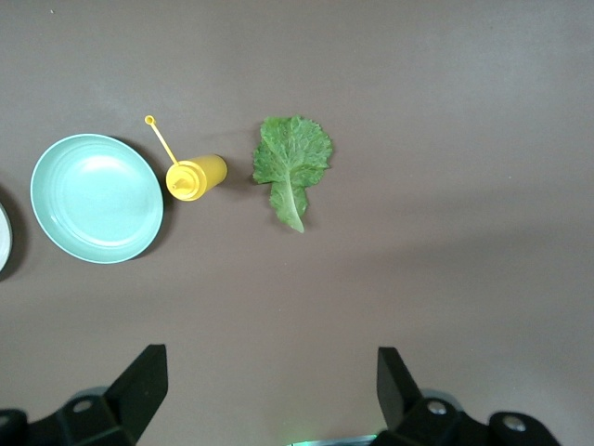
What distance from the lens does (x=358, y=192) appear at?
566mm

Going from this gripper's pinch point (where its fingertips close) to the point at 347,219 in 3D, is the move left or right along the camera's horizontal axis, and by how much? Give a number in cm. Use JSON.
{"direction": "right", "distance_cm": 8.8}

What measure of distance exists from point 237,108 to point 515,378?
0.675 meters

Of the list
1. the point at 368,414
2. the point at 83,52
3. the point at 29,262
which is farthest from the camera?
the point at 368,414

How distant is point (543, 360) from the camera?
639 mm

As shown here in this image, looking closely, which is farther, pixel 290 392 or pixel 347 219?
pixel 290 392

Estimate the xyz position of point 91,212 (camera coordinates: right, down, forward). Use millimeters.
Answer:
(-328, -19, 562)

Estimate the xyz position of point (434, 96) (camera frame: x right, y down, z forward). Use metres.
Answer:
(0.202, -0.191, 0.532)

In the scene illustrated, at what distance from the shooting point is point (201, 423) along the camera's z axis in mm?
663

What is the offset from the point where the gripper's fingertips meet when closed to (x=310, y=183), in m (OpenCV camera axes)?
(0.028, -0.123, 0.395)

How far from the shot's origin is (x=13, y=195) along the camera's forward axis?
0.560 m

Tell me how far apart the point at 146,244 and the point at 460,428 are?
0.535 metres

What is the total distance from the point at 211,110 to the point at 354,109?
213 mm

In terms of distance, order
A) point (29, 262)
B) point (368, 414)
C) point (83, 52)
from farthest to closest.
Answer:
point (368, 414)
point (29, 262)
point (83, 52)

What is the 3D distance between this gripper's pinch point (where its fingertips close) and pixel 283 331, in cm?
47.4

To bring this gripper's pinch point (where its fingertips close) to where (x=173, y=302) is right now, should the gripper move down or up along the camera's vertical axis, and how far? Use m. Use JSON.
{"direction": "down", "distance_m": 0.072}

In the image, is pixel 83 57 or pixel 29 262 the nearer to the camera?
pixel 83 57

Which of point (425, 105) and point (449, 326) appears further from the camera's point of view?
point (449, 326)

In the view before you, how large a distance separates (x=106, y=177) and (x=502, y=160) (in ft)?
2.016

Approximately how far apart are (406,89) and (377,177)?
0.446 feet

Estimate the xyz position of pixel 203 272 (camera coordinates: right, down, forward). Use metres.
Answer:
(-0.158, 0.080, 0.594)

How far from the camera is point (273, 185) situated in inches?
21.51

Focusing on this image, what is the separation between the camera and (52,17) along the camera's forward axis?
1.651ft

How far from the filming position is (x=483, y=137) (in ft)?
1.796

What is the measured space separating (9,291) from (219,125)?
1.489 feet

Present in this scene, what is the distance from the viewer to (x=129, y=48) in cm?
51.3

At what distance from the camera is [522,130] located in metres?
0.545
